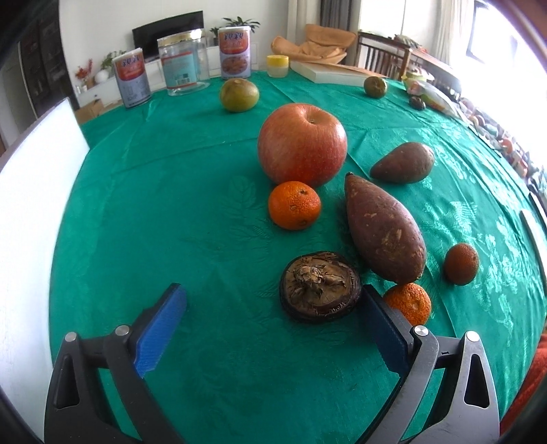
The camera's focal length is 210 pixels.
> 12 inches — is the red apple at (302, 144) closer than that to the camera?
Yes.
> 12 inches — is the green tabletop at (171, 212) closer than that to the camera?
Yes.
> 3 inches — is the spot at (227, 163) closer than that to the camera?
No.
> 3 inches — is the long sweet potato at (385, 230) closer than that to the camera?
No.
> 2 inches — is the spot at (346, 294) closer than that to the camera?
No.
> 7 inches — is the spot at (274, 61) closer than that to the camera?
No.
